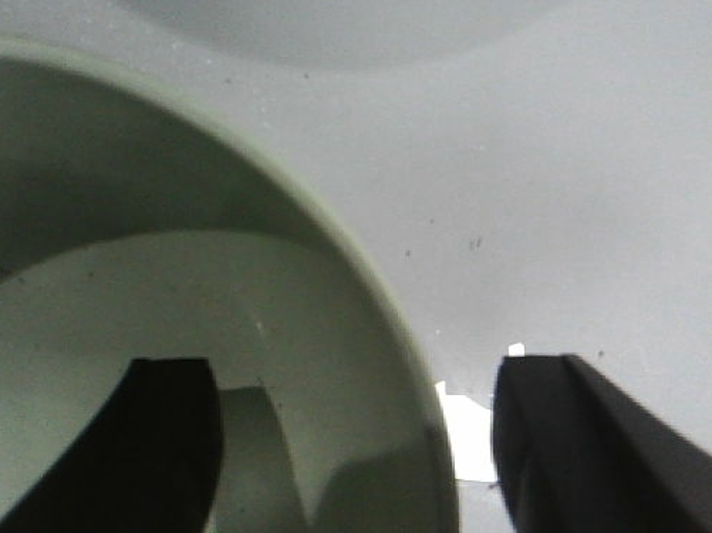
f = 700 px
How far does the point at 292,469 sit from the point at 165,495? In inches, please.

2.6 in

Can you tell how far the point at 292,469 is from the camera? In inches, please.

6.2 in

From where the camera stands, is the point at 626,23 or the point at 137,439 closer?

the point at 137,439

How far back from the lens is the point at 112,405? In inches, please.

3.9 in

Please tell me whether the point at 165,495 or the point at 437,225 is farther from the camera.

the point at 437,225

